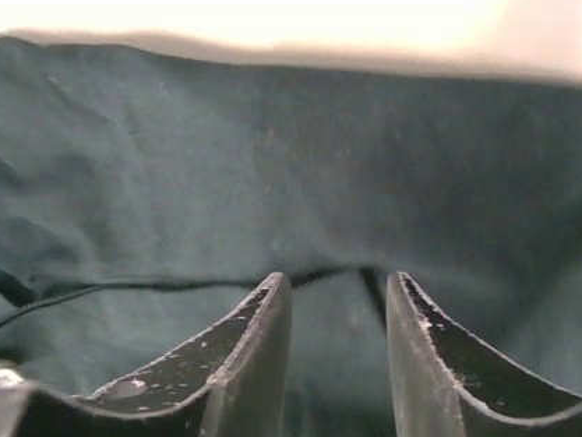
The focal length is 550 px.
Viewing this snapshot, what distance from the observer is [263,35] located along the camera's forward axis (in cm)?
16.6

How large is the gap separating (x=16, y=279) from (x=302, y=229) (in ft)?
0.597

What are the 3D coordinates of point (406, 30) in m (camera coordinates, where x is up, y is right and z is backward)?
(0.051, 0.031, -0.145)

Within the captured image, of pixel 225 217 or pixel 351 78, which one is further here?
pixel 225 217

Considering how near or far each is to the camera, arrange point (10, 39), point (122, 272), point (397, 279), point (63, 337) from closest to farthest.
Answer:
point (397, 279), point (10, 39), point (122, 272), point (63, 337)

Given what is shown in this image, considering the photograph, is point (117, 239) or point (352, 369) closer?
point (352, 369)

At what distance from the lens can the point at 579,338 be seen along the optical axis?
13.8 centimetres

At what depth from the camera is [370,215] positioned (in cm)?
15.9

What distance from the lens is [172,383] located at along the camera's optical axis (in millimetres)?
79

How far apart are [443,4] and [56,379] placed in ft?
0.788

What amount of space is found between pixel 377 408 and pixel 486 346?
0.118 metres

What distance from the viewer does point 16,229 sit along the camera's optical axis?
26.1cm

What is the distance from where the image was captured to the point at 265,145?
6.46 inches

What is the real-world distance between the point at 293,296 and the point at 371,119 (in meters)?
0.078

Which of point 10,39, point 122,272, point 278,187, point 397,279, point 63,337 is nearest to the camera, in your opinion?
point 397,279

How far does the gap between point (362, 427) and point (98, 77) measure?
0.501 feet

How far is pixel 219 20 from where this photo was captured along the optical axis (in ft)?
0.562

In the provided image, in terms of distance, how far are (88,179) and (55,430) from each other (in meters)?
0.196

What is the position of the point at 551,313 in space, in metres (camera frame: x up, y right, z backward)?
(-0.026, 0.070, -0.141)

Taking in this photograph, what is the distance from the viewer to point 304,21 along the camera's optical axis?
6.22 inches

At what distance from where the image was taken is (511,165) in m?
0.137

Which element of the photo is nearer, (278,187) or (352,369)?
(278,187)

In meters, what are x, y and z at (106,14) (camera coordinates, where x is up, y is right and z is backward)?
(0.070, -0.062, -0.192)
